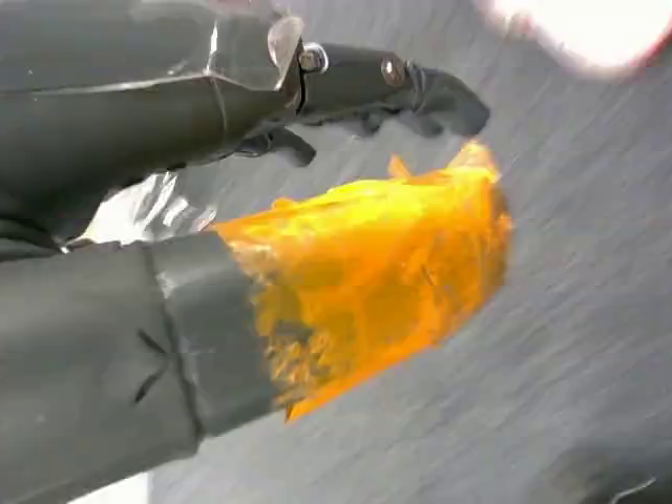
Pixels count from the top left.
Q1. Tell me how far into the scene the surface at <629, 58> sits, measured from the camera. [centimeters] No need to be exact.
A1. approximately 52 centimeters

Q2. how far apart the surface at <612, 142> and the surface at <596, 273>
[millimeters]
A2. approximately 170 millimeters

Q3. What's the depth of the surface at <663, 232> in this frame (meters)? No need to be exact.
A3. approximately 0.48 meters

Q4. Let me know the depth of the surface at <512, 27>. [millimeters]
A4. approximately 655 millimeters

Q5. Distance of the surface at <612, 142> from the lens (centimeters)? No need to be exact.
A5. approximately 54 centimeters

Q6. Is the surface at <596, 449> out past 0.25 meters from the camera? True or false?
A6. true

